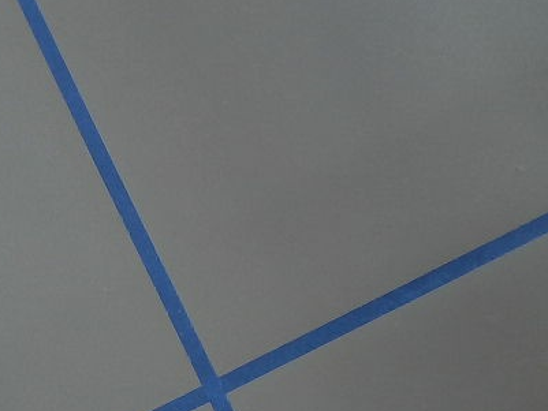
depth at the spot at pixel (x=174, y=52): 38 cm
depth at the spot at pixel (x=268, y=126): 37 cm
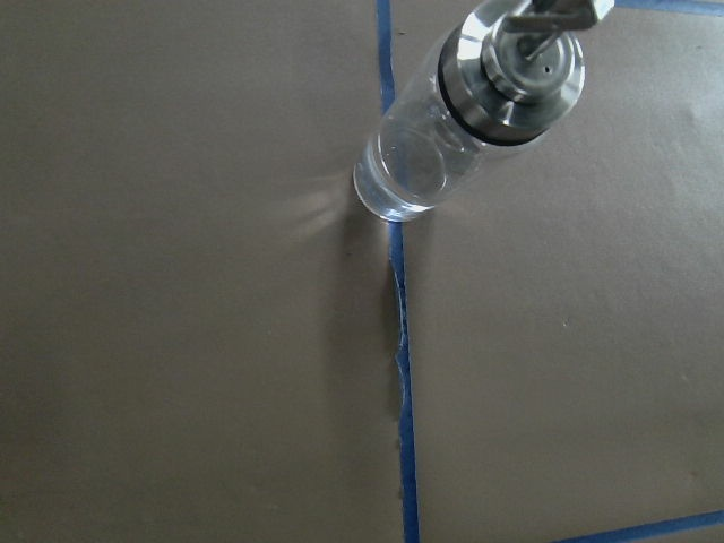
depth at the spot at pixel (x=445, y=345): 35 cm
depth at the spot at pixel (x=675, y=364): 39 cm
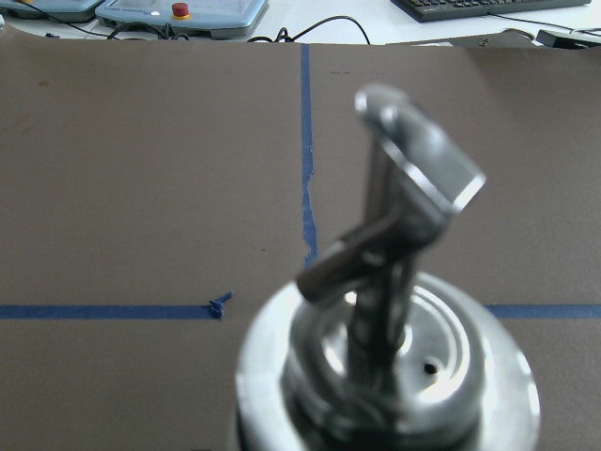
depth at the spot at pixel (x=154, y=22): 77 cm
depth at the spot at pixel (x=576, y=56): 56 cm
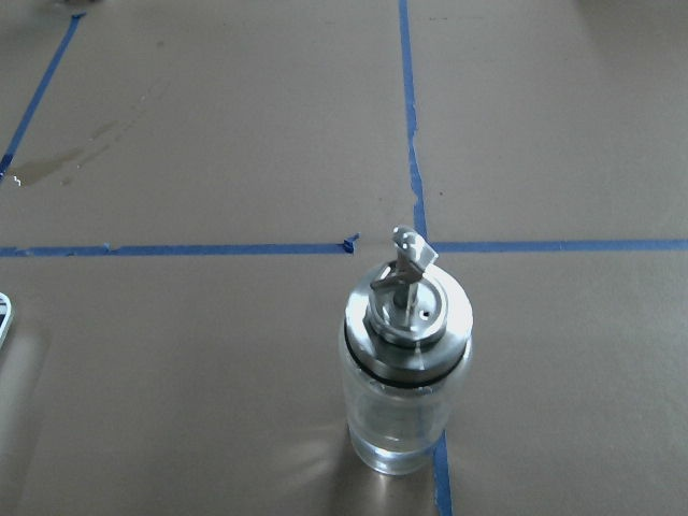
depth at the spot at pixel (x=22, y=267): 41 cm
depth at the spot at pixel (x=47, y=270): 41 cm
